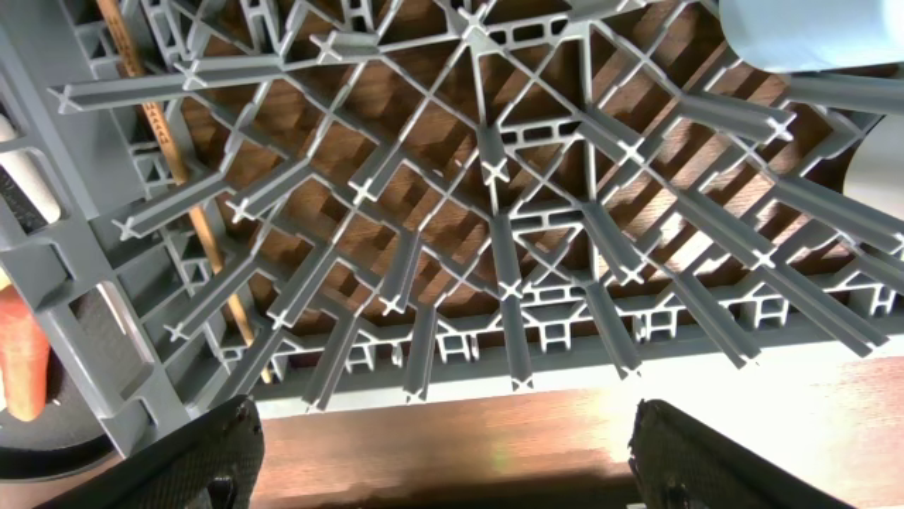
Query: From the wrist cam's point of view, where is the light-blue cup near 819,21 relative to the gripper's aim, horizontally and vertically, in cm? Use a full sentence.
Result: For the TCP to aim directly at the light-blue cup near 819,21, the required in-plane correction is 13.2 cm to the right and 7.9 cm up.
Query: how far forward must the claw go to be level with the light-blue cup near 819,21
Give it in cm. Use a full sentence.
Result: The remaining forward travel before the fingers are even with the light-blue cup near 819,21 is 11.0 cm.
